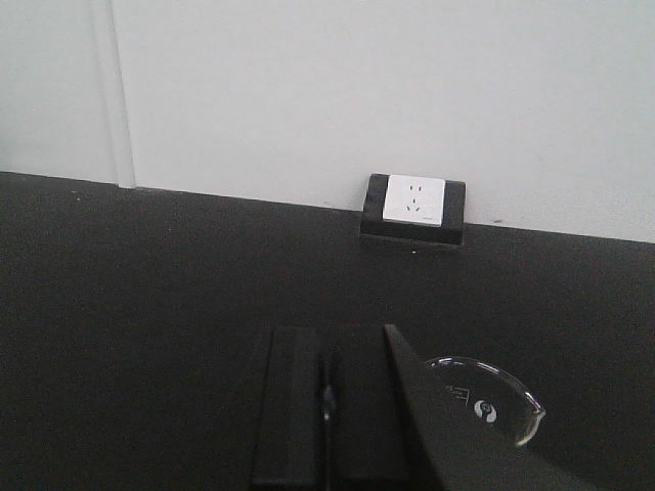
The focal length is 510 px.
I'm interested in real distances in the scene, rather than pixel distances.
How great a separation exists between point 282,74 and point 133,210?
1.046ft

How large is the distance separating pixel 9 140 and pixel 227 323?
2.198 feet

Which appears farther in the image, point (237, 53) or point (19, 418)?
point (237, 53)

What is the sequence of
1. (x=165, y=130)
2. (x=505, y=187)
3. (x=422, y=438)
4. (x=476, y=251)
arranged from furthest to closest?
(x=165, y=130) > (x=505, y=187) > (x=476, y=251) > (x=422, y=438)

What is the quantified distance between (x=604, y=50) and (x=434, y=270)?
0.363 meters

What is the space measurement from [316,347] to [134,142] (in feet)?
2.783

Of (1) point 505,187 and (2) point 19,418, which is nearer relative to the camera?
(2) point 19,418

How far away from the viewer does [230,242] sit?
708 millimetres

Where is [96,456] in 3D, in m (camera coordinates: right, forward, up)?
(-0.168, 0.372, -0.167)

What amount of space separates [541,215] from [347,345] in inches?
28.91

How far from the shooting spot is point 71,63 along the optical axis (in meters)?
0.836

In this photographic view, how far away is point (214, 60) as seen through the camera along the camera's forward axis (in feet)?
2.564

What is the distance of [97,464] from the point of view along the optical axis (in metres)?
0.366

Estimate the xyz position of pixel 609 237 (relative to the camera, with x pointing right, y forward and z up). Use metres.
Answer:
(0.420, 0.755, -0.013)

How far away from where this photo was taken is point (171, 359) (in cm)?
47.4

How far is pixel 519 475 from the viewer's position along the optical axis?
0.213ft

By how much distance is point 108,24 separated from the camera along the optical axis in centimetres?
79.2

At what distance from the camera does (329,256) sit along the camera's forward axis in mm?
679

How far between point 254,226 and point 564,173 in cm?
46.0

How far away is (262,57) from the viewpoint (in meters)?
0.764

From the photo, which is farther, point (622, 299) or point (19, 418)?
point (622, 299)

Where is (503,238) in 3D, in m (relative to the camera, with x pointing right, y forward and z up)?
(0.259, 0.745, -0.014)

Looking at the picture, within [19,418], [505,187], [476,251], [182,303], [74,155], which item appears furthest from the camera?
[74,155]
